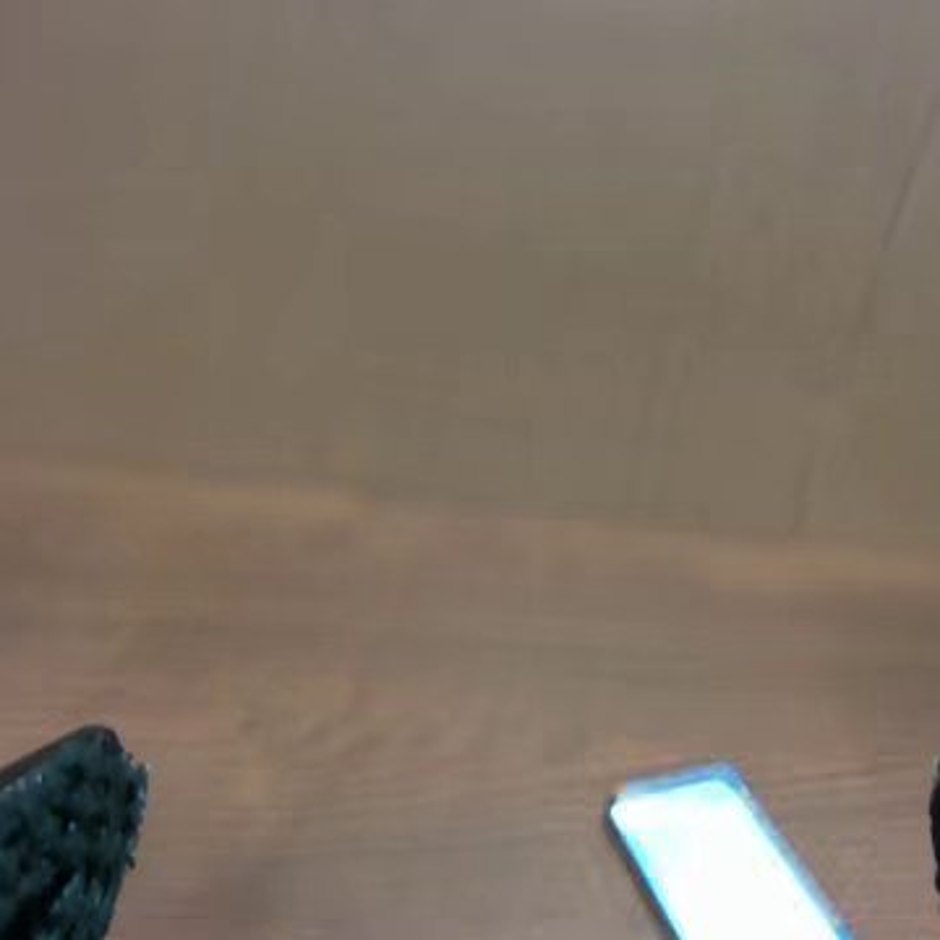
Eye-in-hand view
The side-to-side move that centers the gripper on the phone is 3.5 inches to the right.
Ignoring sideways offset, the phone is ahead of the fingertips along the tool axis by 7.9 inches.
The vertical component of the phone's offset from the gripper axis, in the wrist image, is 11.0 inches down.
